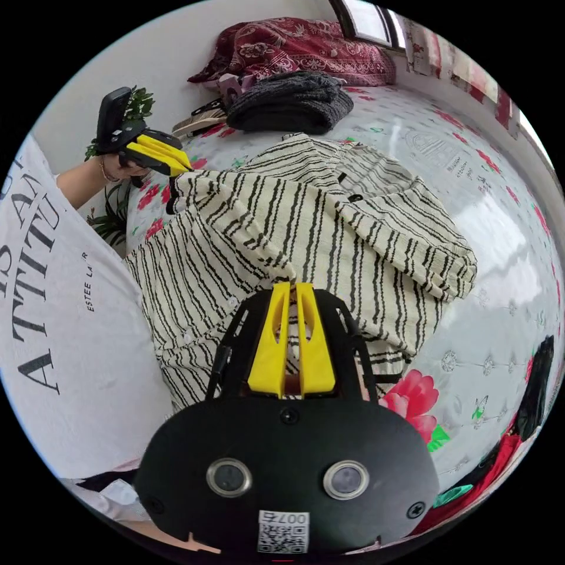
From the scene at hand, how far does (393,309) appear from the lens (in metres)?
0.16

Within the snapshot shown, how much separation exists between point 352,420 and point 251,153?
19.30 inches

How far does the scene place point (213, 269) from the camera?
258mm

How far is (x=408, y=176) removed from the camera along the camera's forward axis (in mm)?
200

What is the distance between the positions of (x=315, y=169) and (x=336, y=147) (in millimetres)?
101

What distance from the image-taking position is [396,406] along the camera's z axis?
0.14 meters

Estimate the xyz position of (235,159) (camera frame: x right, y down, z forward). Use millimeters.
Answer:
(-125, -328, 337)

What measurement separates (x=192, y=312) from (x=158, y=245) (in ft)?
0.68

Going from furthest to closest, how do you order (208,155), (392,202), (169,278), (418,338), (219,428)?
(208,155), (169,278), (392,202), (418,338), (219,428)

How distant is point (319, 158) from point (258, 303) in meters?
0.32

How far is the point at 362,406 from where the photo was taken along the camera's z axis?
0.146ft

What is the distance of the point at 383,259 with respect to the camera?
0.17m

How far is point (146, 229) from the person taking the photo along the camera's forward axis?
0.36 metres

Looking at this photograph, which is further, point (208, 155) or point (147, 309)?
point (208, 155)

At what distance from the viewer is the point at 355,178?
0.795ft

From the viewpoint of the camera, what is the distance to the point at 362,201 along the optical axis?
21.4 cm

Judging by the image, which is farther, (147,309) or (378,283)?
(147,309)

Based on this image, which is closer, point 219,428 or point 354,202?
point 219,428

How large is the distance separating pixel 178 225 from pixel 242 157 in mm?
233

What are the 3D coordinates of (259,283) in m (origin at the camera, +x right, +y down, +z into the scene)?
(-0.034, -0.007, 0.228)

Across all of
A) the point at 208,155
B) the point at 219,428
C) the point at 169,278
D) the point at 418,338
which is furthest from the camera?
the point at 208,155

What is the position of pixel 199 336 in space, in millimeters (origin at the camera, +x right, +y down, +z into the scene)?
(-129, 74, 225)

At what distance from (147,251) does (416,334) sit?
52.6cm
